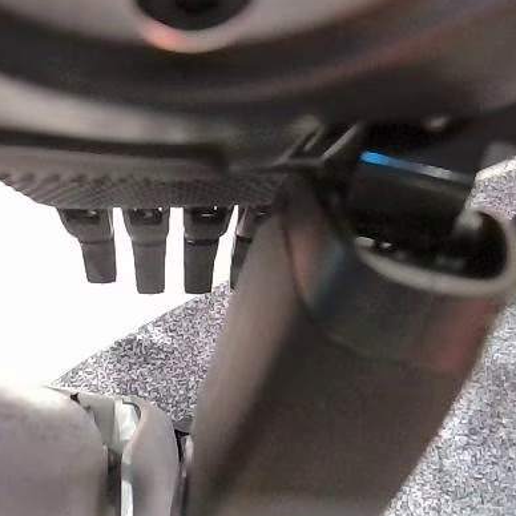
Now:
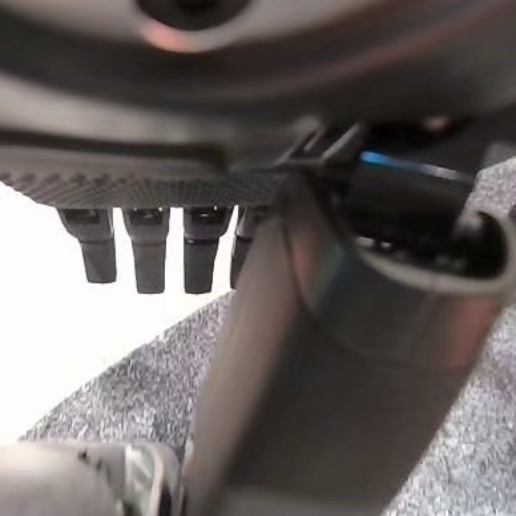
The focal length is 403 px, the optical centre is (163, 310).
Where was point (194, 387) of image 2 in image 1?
[197, 365]
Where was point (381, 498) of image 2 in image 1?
on the gripper
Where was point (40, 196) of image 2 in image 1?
on the gripper
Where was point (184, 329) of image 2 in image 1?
[190, 309]
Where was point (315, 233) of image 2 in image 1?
on the gripper
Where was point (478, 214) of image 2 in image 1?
on the gripper
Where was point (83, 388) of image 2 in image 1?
[89, 360]
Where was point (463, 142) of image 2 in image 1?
on the gripper
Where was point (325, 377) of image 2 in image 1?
on the gripper
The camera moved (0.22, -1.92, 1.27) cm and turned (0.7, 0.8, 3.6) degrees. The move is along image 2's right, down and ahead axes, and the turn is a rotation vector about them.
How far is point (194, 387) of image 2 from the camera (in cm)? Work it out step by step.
Match in image 1: (197, 365)
Lens distortion: small
Without the rotation = (197, 365) rotated by (-0.7, -0.8, -3.6) degrees = (195, 368)
Disparity in y = 368 − 387 = -19 px
Pixels from centre = 368 − 310 = 58 px
Depth = (focal length × move down − pixels from centre × move ahead) ÷ disparity = (403 × (-1.92) − 58 × 1.27) ÷ (-19) = (-773.76 − 73.66) ÷ (-19) = -847.42 ÷ (-19) = 44.6 cm
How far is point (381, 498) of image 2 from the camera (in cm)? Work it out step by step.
Match in image 1: it moves with the camera, so can't triangulate
Estimated depth ≈ 7.7 cm
